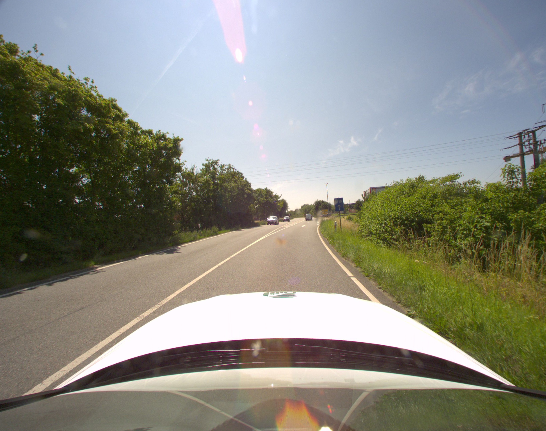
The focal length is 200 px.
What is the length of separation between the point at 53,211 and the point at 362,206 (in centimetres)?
1598

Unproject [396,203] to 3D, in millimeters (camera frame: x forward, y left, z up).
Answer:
(8843, -5169, 466)

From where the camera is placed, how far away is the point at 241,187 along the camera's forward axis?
2869cm

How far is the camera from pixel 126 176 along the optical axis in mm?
13559

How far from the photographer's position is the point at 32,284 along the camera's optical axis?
4826mm

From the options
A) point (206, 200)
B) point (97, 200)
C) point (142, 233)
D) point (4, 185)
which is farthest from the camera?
point (206, 200)

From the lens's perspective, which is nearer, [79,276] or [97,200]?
[79,276]

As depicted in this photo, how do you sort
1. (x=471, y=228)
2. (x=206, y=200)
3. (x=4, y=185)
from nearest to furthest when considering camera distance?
1. (x=471, y=228)
2. (x=4, y=185)
3. (x=206, y=200)

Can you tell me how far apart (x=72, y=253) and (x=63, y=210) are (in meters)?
1.65

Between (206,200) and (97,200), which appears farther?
(206,200)

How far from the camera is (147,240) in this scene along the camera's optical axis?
11.5m

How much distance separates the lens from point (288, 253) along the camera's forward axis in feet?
26.6

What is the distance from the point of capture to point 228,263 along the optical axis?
6502 mm

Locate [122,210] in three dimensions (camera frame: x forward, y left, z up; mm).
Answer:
(10516, 7965, 187)

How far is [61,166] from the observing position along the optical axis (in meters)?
7.93

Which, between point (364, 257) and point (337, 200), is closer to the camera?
point (364, 257)

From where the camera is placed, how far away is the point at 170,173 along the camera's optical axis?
47.8ft

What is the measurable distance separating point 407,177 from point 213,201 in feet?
69.4

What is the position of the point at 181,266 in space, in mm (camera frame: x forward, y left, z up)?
(6300, 2937, -1586)

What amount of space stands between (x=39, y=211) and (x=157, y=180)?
19.5 ft

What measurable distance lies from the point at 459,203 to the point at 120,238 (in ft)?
48.4

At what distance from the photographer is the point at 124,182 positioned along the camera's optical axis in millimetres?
10893

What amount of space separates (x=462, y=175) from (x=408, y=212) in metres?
2.98
